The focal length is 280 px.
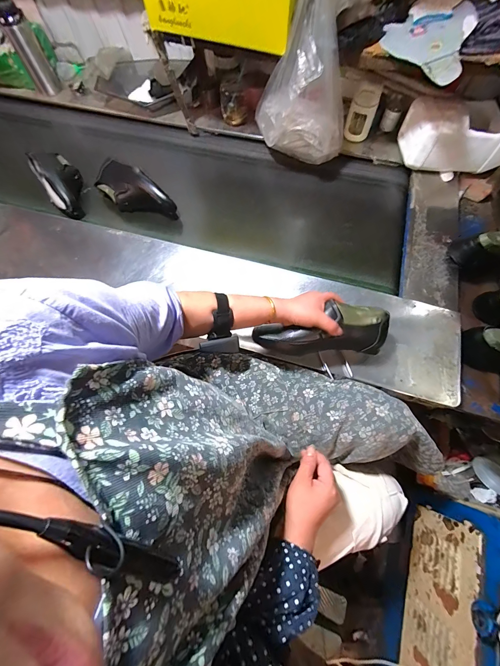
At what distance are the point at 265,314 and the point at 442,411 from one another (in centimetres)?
62.9

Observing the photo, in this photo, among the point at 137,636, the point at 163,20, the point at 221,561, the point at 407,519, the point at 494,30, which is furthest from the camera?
the point at 407,519

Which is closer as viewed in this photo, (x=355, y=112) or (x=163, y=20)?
(x=163, y=20)

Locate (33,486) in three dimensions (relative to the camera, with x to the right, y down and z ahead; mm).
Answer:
(-114, 81, 153)

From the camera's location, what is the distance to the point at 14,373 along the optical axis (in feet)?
0.566

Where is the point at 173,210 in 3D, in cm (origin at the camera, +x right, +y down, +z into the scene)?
(-21.7, -35.1, 79.7)

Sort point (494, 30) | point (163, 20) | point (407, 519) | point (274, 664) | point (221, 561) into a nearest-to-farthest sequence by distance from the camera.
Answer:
point (221, 561), point (274, 664), point (494, 30), point (163, 20), point (407, 519)

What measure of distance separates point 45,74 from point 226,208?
32.91 inches

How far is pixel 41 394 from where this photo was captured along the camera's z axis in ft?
0.593

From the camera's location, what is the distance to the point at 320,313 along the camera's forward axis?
52.2 centimetres

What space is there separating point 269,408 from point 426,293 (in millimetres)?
473

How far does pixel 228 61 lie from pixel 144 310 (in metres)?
0.989

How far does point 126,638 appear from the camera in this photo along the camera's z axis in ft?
0.553

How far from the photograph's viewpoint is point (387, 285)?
705 millimetres

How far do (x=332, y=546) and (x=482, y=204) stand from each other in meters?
1.021

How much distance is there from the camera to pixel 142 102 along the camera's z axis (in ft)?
3.171

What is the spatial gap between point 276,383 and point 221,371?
110 millimetres

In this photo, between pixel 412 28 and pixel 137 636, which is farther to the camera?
pixel 412 28

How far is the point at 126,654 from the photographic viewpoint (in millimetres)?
167

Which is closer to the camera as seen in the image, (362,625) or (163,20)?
(163,20)

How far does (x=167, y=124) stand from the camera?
974 mm

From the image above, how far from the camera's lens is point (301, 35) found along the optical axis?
1.916ft

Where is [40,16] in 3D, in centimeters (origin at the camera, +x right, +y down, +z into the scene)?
(-70.2, -106.5, 93.0)
